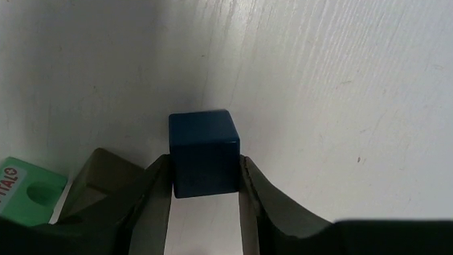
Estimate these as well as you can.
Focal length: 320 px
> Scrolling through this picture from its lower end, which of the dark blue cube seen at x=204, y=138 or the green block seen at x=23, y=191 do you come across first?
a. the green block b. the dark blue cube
a.
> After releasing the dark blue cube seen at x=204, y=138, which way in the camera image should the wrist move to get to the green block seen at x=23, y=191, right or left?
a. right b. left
b.
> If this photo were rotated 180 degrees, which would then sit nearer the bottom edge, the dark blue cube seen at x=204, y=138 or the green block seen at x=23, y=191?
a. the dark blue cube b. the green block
a.
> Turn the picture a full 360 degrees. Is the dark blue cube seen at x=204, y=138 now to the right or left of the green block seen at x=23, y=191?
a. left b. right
b.
